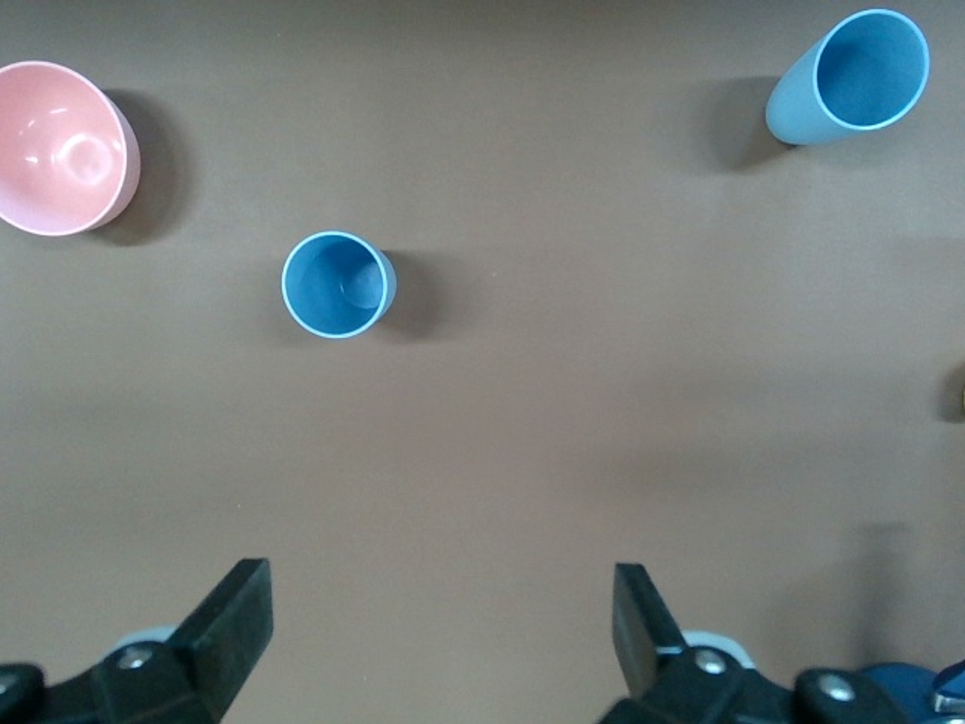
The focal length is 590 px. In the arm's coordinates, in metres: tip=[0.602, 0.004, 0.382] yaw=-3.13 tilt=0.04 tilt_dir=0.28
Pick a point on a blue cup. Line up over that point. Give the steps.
Blue cup: at (336, 278)
Where the gripper would land: (485, 376)
Offset right in the image ≈ -0.131 m
Offset up in the image ≈ 0.094 m
Image right, in the arm's axes = (cos(yaw), sin(yaw)) = (cos(-3.13), sin(-3.13)) = (-1.000, -0.012)
Image up, in the arm's axes = (-sin(yaw), cos(yaw)) = (0.012, -1.000)
Move = offset right × image right + offset up × image up = -0.131 × (-1.000, -0.012) + 0.094 × (0.012, -1.000) = (0.132, -0.092) m
New position = tip + move = (0.602, 0.004) + (0.132, -0.092) = (0.734, -0.088) m
Distance to move = √(0.132² + (-0.092)²) = 0.161 m
Already lined up (within 0.02 m)? 0.161 ≥ 0.02, so no
